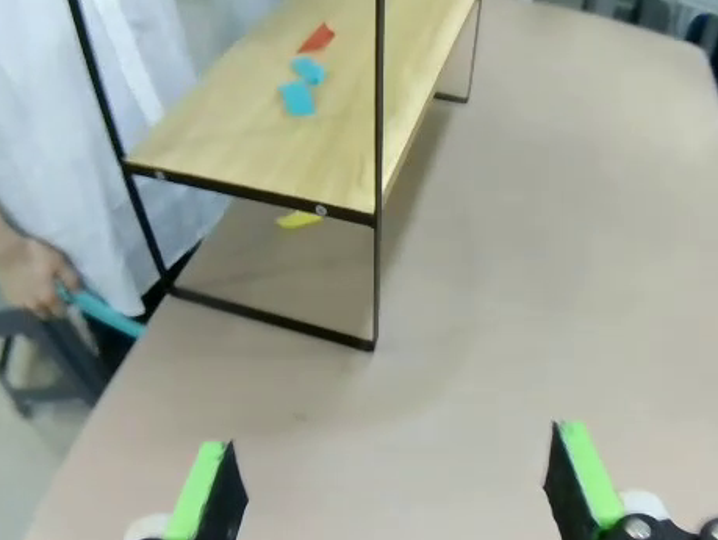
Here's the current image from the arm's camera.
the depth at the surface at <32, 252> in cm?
60.5
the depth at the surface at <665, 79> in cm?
78.5
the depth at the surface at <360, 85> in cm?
45.1
